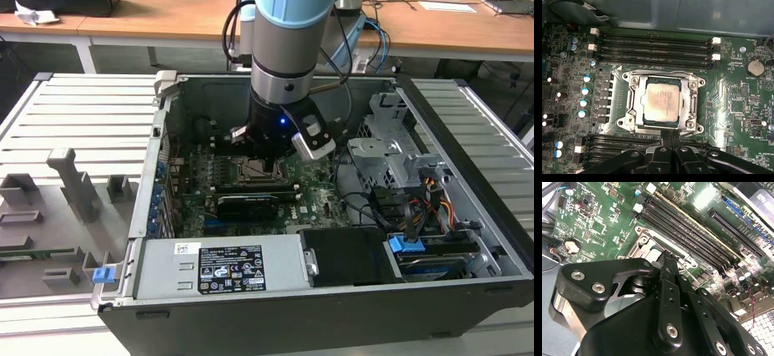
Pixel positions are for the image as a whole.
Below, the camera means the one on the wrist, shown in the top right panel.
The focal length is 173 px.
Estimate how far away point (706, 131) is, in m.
0.204
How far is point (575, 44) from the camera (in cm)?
21.1
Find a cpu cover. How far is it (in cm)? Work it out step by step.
Location: (633, 96)
Edges: (626, 101), (696, 103)
Size in the image = √((696 − 626)² + (103 − 101)²) = 70 px
Physical size ≈ 8.3 cm
Depth = focal length × physical size / size in the image = 173 × 8.3 / 70 = 20.5 cm
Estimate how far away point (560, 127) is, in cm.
20.3
